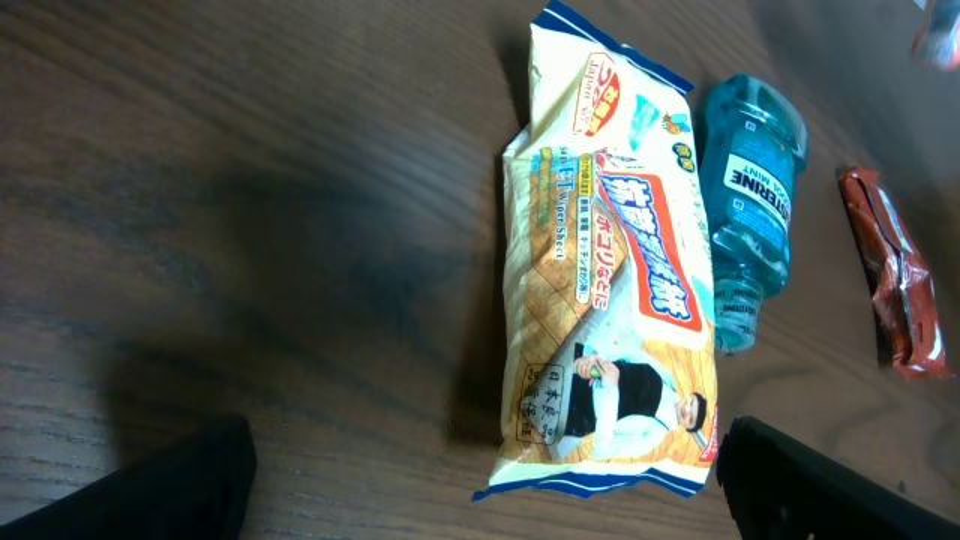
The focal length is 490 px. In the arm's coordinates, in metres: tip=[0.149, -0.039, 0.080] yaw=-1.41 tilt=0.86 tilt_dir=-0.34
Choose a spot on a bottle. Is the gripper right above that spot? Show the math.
Bottle: pixel (755, 155)
Going straight down, the gripper lands at: (352, 425)
Offset right in the picture ≈ 0.211 m
Offset up in the picture ≈ 0.148 m
Picture right, in the arm's axes = (cos(yaw), sin(yaw)) = (cos(-1.41), sin(-1.41)) = (0.160, -0.987)
Picture up, in the arm's axes = (-sin(yaw), cos(yaw)) = (0.987, 0.160)
Move = offset right × picture right + offset up × picture up = 0.211 × (0.160, -0.987) + 0.148 × (0.987, 0.160) = (0.180, -0.185) m
Target = tip + move = (0.149, -0.039) + (0.180, -0.185) = (0.329, -0.224) m
Length of the move = √(0.180² + (-0.185)²) = 0.258 m
Lined up (within 0.02 m)? 0.258 ≥ 0.02, so no
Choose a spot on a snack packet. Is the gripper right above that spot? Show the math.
Snack packet: pixel (608, 414)
Going straight down, the gripper lands at: (352, 425)
Offset right in the picture ≈ 0.078 m
Offset up in the picture ≈ 0.005 m
Picture right, in the arm's axes = (cos(yaw), sin(yaw)) = (cos(-1.41), sin(-1.41)) = (0.160, -0.987)
Picture up, in the arm's axes = (-sin(yaw), cos(yaw)) = (0.987, 0.160)
Move = offset right × picture right + offset up × picture up = 0.078 × (0.160, -0.987) + 0.005 × (0.987, 0.160) = (0.017, -0.076) m
Target = tip + move = (0.149, -0.039) + (0.017, -0.076) = (0.166, -0.115) m
Length of the move = √(0.017² + (-0.076)²) = 0.078 m
Lined up (within 0.02 m)? 0.078 ≥ 0.02, so no
